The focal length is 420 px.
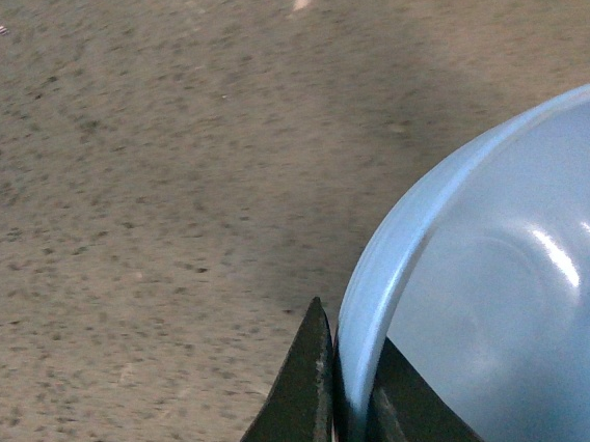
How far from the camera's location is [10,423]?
130 millimetres

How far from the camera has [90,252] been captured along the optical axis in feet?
0.476

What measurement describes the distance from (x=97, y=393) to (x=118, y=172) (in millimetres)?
78

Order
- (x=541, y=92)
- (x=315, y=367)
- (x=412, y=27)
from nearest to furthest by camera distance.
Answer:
(x=315, y=367) < (x=412, y=27) < (x=541, y=92)

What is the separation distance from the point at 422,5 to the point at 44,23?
177 mm

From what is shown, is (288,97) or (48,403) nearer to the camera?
(48,403)

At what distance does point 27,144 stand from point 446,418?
0.501ft

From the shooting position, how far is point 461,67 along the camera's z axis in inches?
8.65

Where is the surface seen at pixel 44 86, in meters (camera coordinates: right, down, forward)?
(-0.091, -0.049, 0.149)

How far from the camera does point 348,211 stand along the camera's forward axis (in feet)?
0.591

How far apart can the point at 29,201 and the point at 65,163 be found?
1.8 centimetres

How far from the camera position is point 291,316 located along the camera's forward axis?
0.165 metres

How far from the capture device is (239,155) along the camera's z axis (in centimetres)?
16.9

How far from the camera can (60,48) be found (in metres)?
0.153

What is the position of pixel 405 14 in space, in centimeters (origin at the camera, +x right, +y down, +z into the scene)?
(5.6, -10.6, 21.2)

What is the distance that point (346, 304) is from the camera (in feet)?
0.284

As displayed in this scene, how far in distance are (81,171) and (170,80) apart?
0.050 m

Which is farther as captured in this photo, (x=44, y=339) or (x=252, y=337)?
(x=252, y=337)

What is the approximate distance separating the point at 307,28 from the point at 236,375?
154 mm

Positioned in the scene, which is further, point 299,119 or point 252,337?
point 299,119

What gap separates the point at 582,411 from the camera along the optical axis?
14.0 centimetres

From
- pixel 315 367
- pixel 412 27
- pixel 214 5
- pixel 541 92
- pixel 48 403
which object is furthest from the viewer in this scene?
pixel 541 92

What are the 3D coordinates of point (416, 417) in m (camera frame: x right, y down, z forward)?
(0.019, 0.031, 0.064)
